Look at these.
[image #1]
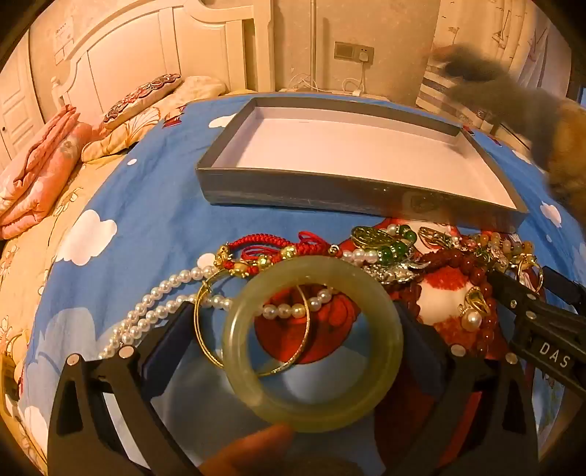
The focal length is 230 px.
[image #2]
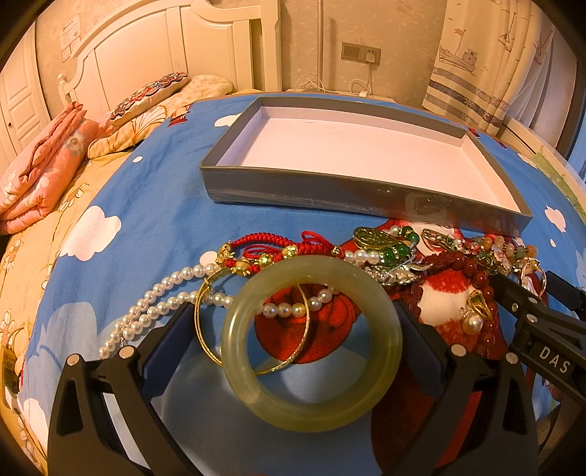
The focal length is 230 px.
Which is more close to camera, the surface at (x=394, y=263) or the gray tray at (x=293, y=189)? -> surface at (x=394, y=263)
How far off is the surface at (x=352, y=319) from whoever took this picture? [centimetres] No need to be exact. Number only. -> 11
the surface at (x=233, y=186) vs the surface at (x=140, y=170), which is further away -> surface at (x=140, y=170)
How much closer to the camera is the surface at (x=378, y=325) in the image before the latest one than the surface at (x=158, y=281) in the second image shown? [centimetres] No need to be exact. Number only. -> 3
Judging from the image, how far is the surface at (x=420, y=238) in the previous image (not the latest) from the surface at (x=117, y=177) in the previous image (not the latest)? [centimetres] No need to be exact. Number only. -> 29
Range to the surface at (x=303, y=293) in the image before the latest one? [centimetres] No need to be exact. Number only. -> 11
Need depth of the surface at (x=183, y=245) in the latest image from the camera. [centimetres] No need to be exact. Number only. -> 14
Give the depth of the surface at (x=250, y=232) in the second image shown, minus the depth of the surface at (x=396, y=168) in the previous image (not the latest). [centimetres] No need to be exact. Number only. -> -5
